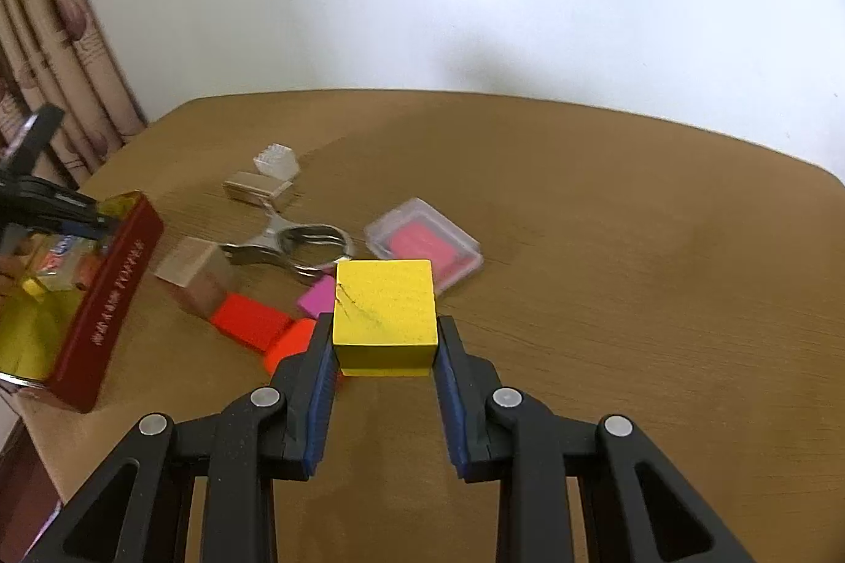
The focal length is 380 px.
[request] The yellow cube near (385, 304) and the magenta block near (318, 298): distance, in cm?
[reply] 14.3 centimeters
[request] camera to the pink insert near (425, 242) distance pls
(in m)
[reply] 0.293 meters
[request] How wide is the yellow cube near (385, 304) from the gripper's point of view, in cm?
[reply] 3.1 centimeters
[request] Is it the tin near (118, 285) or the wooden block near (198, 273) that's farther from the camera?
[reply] the tin
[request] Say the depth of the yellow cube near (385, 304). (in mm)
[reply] 116 millimeters
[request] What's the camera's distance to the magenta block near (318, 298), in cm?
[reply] 25.1 centimeters
